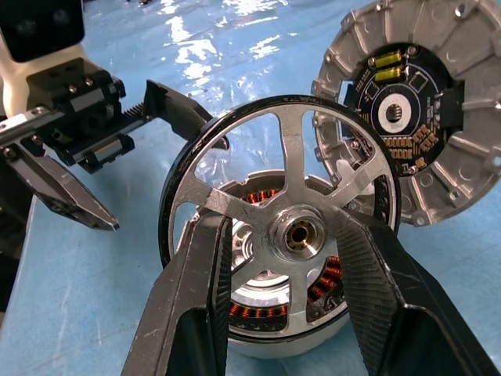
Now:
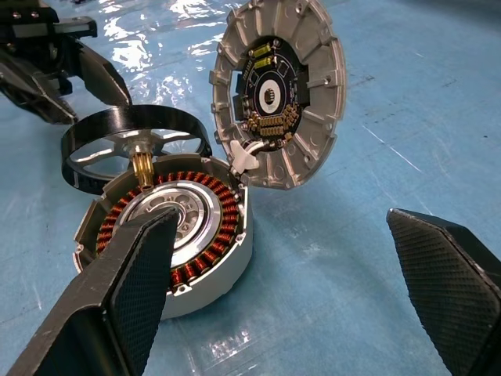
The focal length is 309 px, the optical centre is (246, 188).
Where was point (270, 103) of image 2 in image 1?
[394, 121]
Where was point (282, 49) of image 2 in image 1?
[418, 58]
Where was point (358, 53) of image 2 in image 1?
hidden
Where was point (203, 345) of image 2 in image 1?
out of view
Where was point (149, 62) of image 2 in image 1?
[220, 61]
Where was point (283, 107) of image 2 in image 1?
[415, 128]
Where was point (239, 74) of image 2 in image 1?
[350, 84]
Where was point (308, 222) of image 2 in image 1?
[420, 249]
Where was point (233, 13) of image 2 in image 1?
[352, 15]
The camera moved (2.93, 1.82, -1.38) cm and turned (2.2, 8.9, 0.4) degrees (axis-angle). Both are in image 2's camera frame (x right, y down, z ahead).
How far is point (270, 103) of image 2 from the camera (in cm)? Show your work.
Match in image 1: (394, 121)
Lens distortion: small
Corrected for the turn = (394, 121) rotated by (-2.2, -8.9, -0.4) degrees = (337, 136)
Disparity in x = 337 − 270 = 67 px
Pixels from centre = 337 − 246 = 91 px
Depth = (focal length × move right − pixels from centre × move ahead) / disparity = (309 × 2.93 − 91 × (-1.38)) / 67 = (905.37 − (-125.58)) / 67 = 1030.95 / 67 = 15.4 cm
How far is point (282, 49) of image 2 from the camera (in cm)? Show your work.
Match in image 1: (418, 58)
Lens distortion: small
Corrected for the turn = (418, 58) rotated by (-2.2, -8.9, -0.4) degrees = (357, 79)
Disparity in x = 357 − 282 = 75 px
Pixels from centre = 357 − 246 = 111 px
Depth = (focal length × move right − pixels from centre × move ahead) / disparity = (309 × 2.93 − 111 × (-1.38)) / 75 = (905.37 − (-153.18)) / 75 = 1058.55 / 75 = 14.1 cm
